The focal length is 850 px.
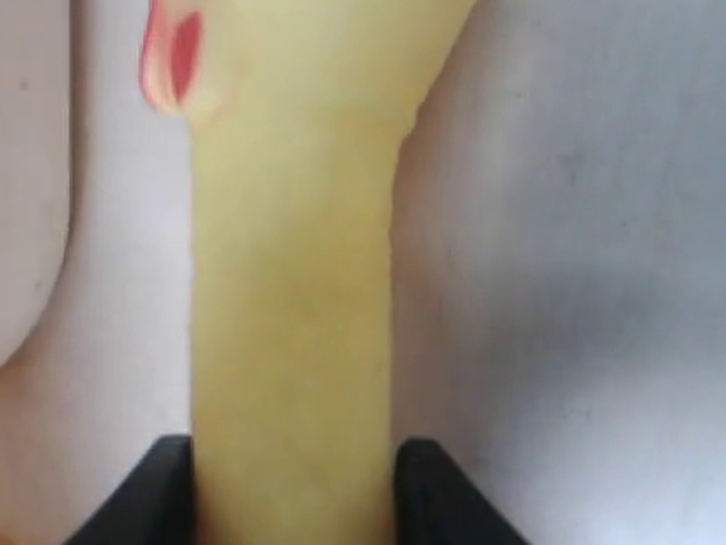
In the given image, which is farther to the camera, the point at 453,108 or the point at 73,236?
the point at 73,236

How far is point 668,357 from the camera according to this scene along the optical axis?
12.3 cm

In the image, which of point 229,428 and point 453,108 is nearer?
point 229,428

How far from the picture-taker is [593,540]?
0.429ft

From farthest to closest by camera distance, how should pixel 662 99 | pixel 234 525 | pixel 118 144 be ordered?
pixel 118 144, pixel 662 99, pixel 234 525

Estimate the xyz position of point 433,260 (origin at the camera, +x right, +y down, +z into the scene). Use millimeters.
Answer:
(11, -2, 134)

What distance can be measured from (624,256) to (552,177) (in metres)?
0.015

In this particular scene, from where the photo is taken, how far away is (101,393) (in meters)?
0.164

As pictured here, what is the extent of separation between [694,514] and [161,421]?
91 mm

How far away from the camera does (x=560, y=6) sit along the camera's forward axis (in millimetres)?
122

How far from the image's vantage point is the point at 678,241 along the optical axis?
0.395 feet

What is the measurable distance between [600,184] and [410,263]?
31 millimetres

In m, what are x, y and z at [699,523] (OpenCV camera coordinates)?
(0.047, 0.035, 0.125)

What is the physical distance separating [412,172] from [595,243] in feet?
0.096

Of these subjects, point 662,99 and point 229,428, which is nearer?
point 229,428

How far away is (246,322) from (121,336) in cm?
7.2

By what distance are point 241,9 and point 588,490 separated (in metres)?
0.085

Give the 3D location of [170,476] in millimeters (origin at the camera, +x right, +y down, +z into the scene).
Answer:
(-23, 24, 100)

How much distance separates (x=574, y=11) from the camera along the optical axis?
122 millimetres

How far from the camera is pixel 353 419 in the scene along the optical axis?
97mm

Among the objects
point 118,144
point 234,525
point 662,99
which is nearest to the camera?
point 234,525

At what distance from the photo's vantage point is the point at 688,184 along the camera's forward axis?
11.9 cm

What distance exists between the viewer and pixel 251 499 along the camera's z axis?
0.308 ft
